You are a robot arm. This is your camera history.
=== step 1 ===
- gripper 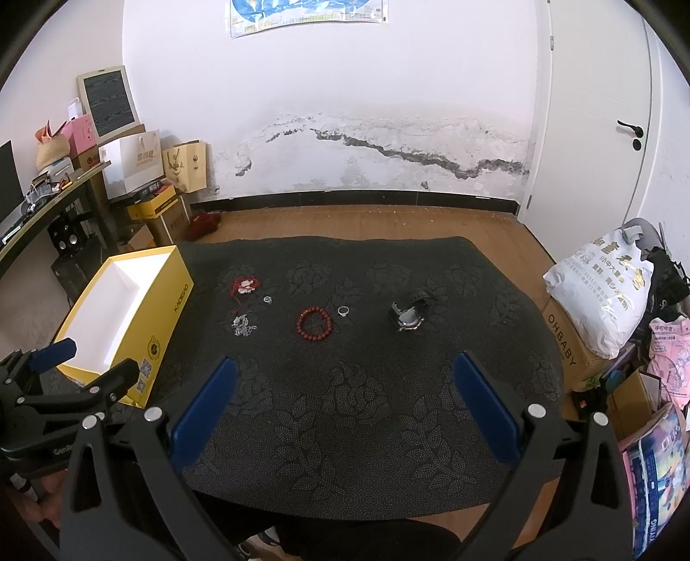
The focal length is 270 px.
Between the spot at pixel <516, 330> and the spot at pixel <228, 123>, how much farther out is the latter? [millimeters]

947 millimeters

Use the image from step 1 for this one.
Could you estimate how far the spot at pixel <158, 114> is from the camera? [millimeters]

1224 millimeters

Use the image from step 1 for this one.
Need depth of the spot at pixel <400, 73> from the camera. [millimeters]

1162 millimeters

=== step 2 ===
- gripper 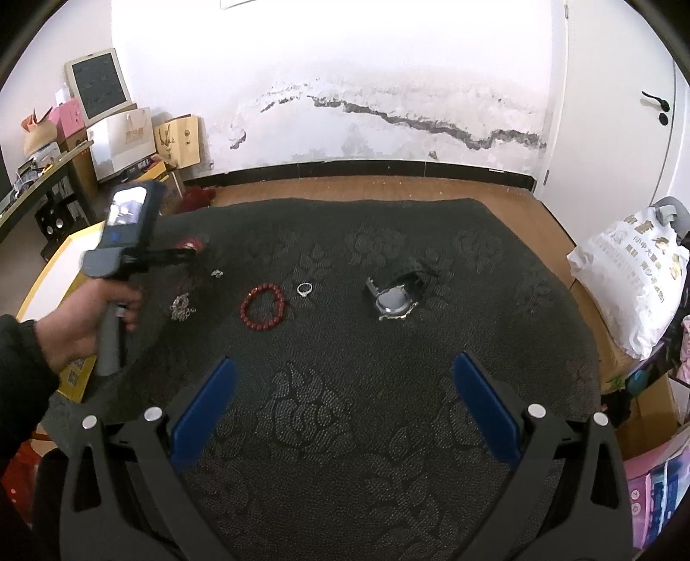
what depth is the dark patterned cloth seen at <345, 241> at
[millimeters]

393 millimeters

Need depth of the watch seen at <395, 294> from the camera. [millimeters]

274 millimeters

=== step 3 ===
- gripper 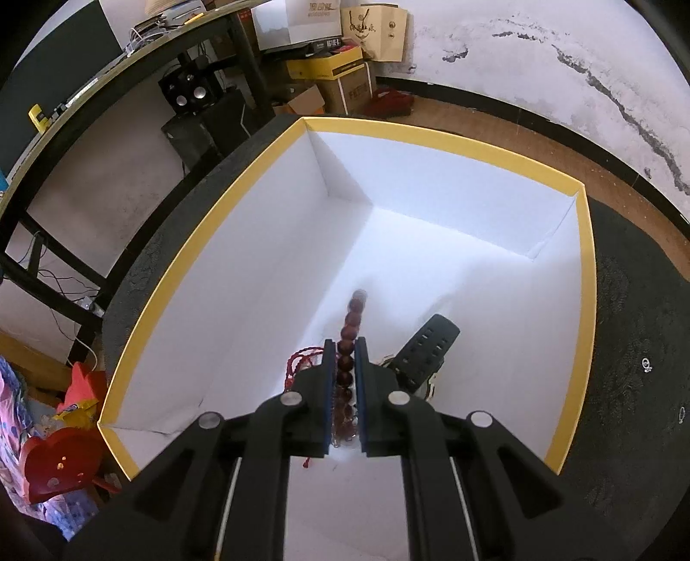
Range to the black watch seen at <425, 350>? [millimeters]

145 millimeters

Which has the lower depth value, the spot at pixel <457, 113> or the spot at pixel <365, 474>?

the spot at pixel <365, 474>

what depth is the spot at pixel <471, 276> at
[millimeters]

217 millimeters

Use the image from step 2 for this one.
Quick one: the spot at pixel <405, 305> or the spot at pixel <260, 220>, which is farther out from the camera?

the spot at pixel <260, 220>

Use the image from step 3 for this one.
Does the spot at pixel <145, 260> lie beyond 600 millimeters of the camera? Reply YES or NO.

NO

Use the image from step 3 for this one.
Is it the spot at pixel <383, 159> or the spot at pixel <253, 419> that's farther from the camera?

the spot at pixel <383, 159>

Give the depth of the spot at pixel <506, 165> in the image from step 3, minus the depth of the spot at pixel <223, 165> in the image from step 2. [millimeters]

-1385 millimeters

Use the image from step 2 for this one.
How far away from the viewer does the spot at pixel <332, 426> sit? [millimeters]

214 millimeters

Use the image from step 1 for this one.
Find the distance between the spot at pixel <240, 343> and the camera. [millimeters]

411 millimeters

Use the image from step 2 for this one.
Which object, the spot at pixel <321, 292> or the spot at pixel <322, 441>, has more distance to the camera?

the spot at pixel <321, 292>

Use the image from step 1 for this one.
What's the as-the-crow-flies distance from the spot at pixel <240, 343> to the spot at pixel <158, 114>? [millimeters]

1917 millimeters

